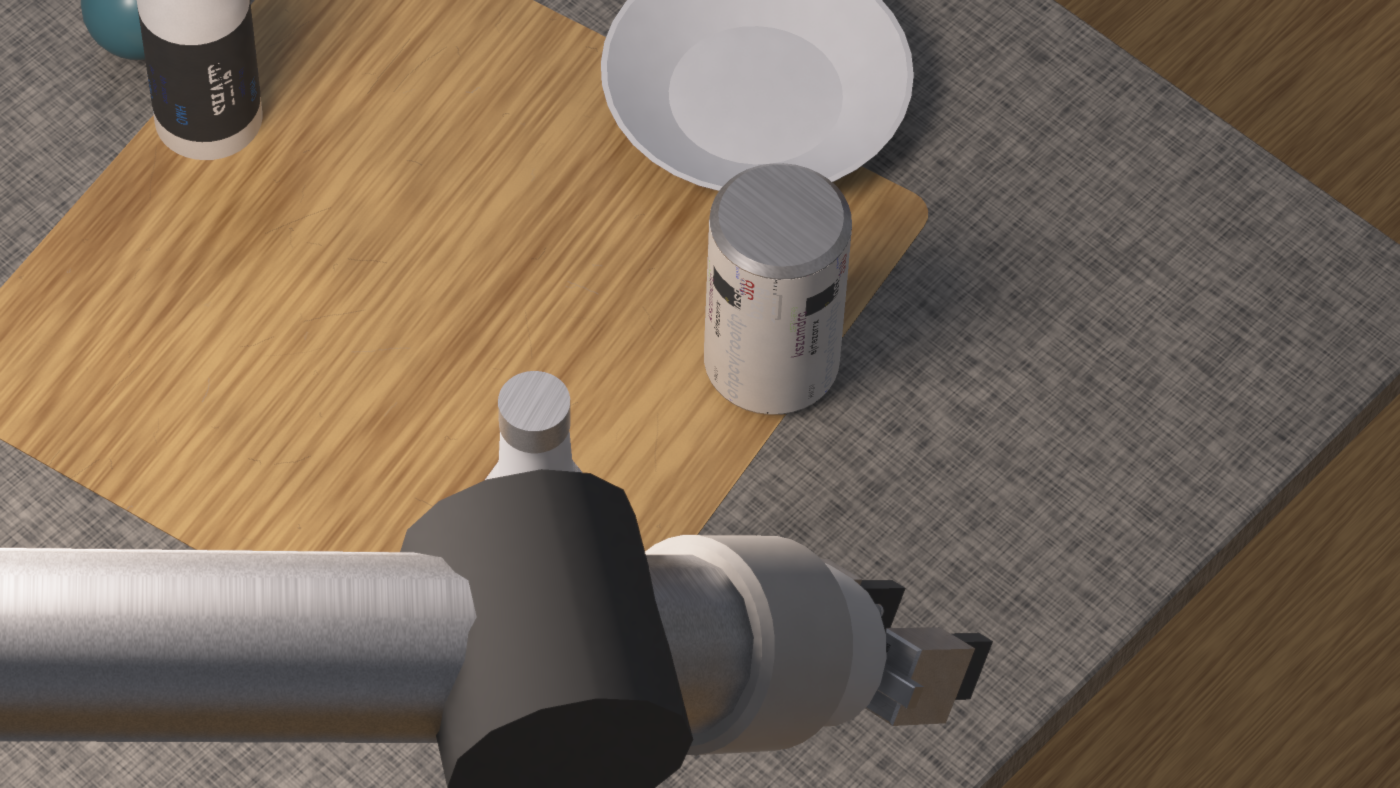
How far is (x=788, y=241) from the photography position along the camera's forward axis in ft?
6.156

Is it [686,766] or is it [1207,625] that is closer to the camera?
[686,766]

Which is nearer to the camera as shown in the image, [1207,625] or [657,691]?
[657,691]

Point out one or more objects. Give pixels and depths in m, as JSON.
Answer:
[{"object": "plate", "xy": [756, 83], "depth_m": 2.076}]

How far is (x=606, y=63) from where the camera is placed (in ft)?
6.741

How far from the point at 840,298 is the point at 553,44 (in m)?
0.263

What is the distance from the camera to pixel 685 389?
6.485 ft

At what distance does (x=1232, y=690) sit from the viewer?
2719mm

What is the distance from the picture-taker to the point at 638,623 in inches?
50.83

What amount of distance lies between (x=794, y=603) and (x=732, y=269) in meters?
0.533

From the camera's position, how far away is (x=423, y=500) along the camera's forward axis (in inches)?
76.31

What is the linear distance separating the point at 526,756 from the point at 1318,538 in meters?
1.577

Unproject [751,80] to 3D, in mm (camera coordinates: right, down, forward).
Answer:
(26, -160, 2077)

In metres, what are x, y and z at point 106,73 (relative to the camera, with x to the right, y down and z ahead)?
(-0.302, -0.163, 2.077)

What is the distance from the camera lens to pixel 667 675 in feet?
4.230

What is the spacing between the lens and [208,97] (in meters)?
2.005

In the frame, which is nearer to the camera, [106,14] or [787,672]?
[787,672]

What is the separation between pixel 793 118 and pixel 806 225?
19.3 cm
